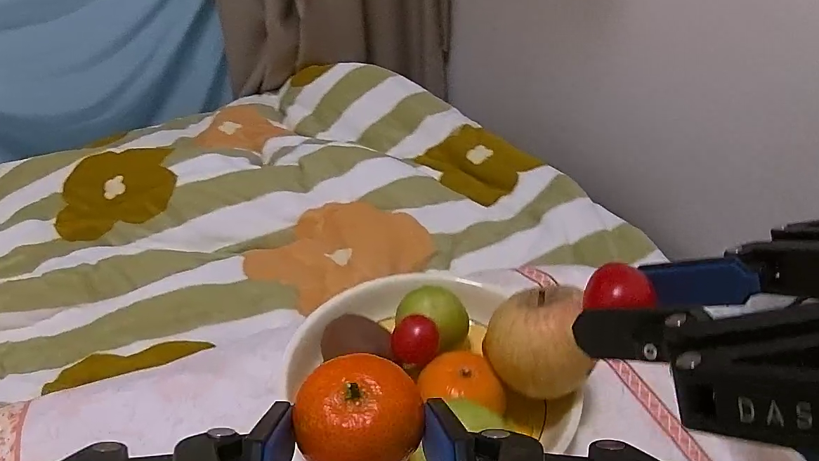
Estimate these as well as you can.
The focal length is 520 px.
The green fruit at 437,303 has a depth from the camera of 35.5 cm.
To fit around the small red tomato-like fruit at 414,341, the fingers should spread 3.1 cm.
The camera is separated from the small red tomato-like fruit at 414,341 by 32.5 cm.
